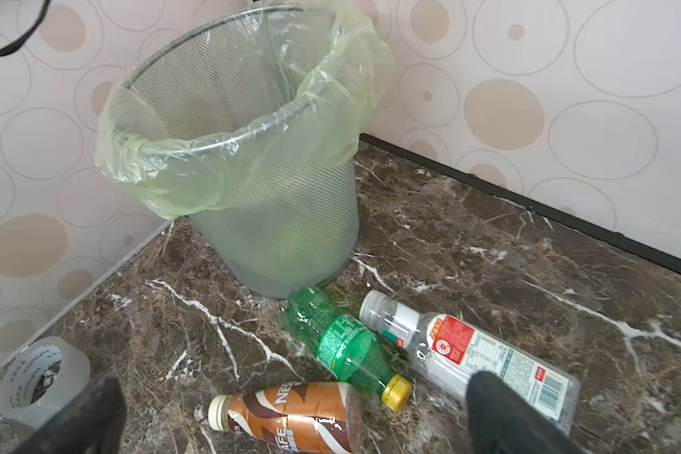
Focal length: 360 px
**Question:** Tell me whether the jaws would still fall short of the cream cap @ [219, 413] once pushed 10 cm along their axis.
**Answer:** Yes

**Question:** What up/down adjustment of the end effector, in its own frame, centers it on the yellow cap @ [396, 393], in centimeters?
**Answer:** down: 23.9

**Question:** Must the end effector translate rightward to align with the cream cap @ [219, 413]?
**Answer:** No

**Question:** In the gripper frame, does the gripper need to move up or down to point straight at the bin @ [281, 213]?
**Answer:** down

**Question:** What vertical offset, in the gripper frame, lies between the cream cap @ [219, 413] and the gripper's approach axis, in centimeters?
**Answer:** down: 29.4

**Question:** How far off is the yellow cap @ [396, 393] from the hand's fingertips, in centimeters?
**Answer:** 31.1

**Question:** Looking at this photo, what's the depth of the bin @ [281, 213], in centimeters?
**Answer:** 38.6

